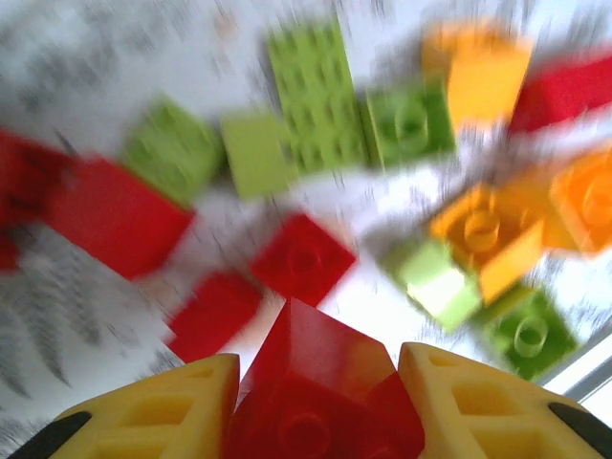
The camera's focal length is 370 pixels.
Side to side, the width of the red lego at pixel (304, 262) is about 1 inch.
By my estimate, the red lego at pixel (304, 262) is 6 inches from the camera.
